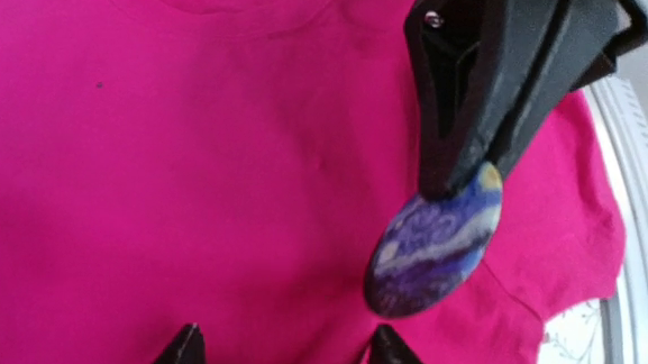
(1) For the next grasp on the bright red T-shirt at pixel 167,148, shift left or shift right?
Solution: left
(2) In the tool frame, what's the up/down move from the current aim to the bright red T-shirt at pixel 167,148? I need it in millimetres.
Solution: 20 mm up
